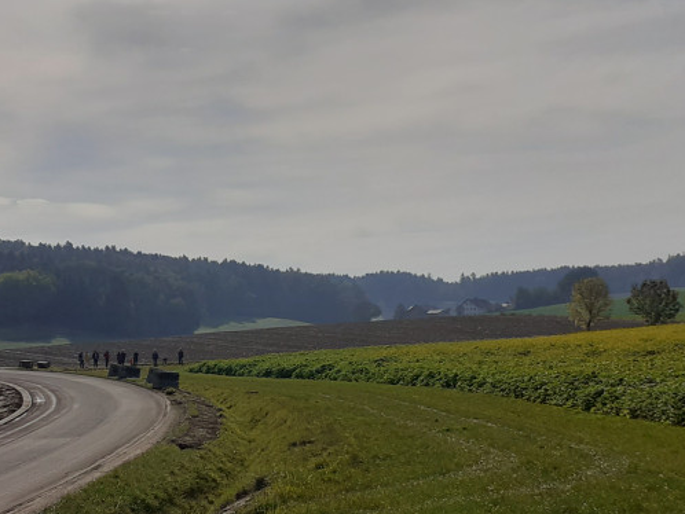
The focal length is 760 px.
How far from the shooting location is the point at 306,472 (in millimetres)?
23334

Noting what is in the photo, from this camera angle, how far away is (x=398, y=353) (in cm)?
7680

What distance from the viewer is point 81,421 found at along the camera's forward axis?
3793 centimetres

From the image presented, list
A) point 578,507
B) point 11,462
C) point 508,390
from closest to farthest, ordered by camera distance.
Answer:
1. point 578,507
2. point 11,462
3. point 508,390

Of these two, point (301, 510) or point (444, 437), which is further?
point (444, 437)

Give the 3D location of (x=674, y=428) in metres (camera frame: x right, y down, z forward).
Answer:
(12.92, 7.13, 32.49)

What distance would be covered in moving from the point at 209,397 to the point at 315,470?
28.1 m

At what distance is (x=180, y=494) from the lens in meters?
23.2

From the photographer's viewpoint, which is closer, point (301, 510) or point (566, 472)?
point (301, 510)

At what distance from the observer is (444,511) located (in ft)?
56.2

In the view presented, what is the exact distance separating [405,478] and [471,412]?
52.9 ft

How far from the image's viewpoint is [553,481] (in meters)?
21.3

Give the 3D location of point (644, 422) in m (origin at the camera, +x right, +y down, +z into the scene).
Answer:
(12.50, 7.35, 34.42)

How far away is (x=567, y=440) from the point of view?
29284 mm

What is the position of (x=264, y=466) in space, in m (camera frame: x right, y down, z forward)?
(-2.90, 7.86, 27.22)

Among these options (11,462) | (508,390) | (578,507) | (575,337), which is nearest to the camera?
(578,507)

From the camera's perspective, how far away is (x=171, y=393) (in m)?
52.4

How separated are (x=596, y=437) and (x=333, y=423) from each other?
9992 mm

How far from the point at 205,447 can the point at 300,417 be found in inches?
238

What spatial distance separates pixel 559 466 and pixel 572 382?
68.8 feet

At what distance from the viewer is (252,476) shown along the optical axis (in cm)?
2598

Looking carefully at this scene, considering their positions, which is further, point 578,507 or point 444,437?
point 444,437

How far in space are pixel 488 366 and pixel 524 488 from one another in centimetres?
3481
